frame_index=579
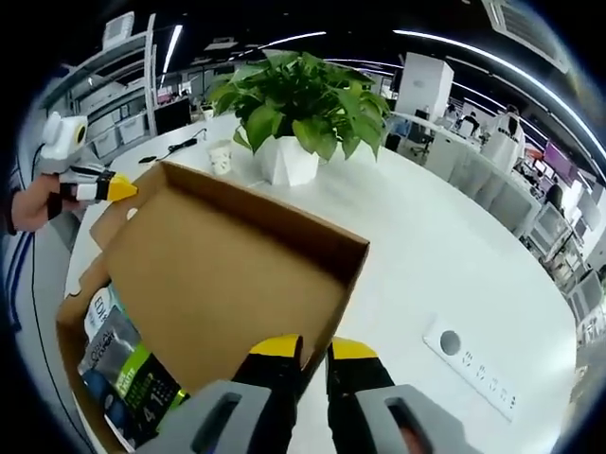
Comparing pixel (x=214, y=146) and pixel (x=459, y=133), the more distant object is pixel (x=459, y=133).
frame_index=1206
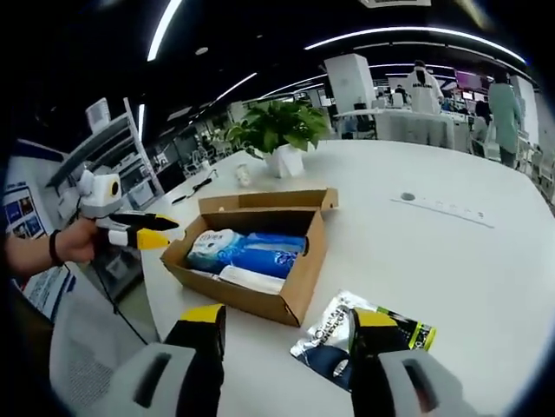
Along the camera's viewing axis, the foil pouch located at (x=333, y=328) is 0.21 m out.
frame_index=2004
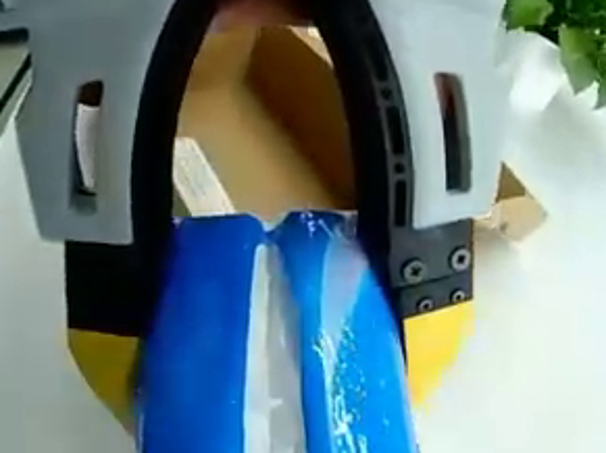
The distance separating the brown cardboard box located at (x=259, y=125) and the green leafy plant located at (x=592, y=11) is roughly 0.47 m.
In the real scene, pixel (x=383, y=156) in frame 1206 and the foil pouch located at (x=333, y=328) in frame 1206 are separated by 0.68 m, point to point.
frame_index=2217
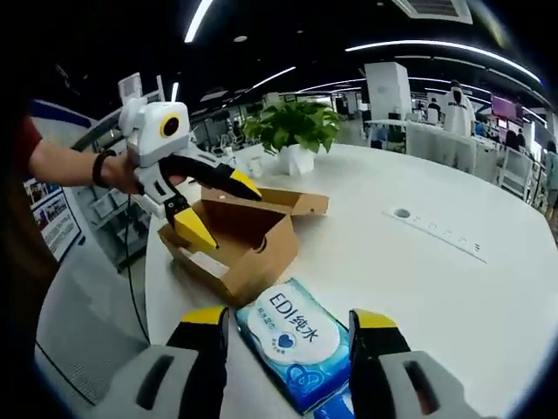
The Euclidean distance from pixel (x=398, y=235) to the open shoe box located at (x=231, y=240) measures 0.37 m.
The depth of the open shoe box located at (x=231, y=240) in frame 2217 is 0.42 m.
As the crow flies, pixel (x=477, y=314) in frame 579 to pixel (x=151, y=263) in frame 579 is 0.48 m.
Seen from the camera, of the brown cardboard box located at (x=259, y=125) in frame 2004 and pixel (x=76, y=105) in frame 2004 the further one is the brown cardboard box located at (x=259, y=125) in frame 2004.
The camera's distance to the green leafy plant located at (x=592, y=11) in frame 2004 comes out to 0.44 m.
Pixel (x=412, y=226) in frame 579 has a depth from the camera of 0.39 m.
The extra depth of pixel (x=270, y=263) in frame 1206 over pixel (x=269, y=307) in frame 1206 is 0.05 m.
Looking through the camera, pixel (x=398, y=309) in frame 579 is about 0.26 m away.
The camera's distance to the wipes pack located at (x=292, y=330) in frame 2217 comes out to 0.16 m.
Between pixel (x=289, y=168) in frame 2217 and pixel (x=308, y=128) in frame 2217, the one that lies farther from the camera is pixel (x=289, y=168) in frame 2217.
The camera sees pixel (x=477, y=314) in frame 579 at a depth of 0.25 m.
